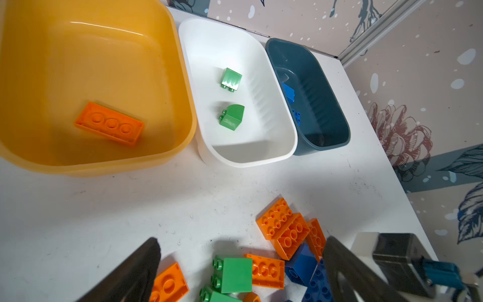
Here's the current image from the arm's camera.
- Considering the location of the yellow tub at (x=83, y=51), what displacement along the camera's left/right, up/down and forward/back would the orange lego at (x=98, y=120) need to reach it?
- 1.9 in to the left; 3.7 in up; 1.2 in forward
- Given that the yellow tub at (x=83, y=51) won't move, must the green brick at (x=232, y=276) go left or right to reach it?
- left
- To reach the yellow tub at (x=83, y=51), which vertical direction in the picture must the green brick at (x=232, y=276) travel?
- up
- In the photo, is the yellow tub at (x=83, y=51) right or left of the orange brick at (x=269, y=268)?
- left
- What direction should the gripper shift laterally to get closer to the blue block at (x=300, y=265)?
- right
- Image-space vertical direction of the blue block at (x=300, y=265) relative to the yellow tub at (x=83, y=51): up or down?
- down
